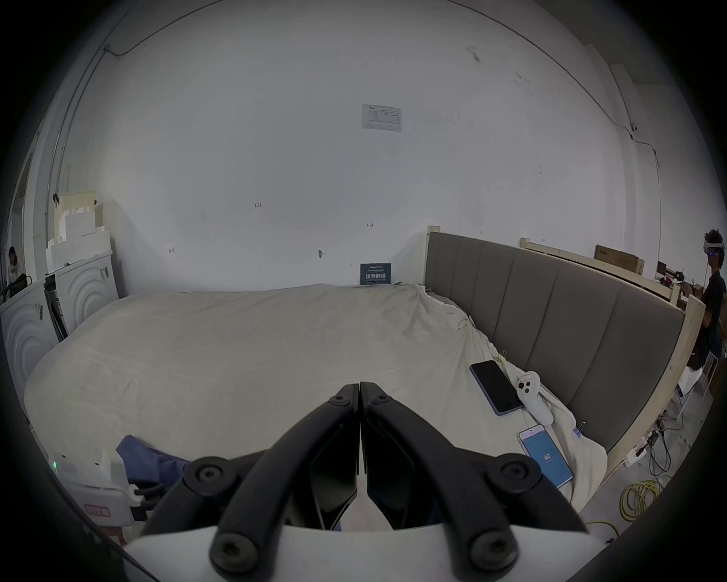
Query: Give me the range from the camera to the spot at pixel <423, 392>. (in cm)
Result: approx. 43.1 cm
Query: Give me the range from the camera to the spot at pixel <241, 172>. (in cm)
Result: approx. 93.7 cm
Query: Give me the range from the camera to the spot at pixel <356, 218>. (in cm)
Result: approx. 112.0 cm
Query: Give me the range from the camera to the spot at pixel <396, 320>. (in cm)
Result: approx. 75.2 cm
